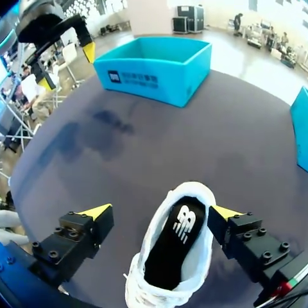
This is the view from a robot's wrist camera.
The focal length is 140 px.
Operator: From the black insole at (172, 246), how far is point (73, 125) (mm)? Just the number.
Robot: 480
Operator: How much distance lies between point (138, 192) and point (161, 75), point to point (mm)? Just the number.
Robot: 296
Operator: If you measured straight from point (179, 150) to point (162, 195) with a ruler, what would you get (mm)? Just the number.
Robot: 112
